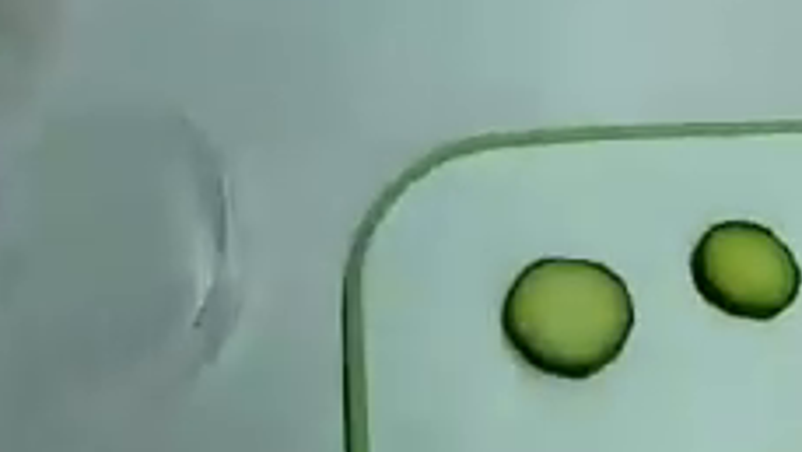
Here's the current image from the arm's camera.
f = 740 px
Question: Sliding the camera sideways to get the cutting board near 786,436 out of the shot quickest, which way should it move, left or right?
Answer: left

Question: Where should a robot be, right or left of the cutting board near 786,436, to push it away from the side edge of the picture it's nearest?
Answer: right

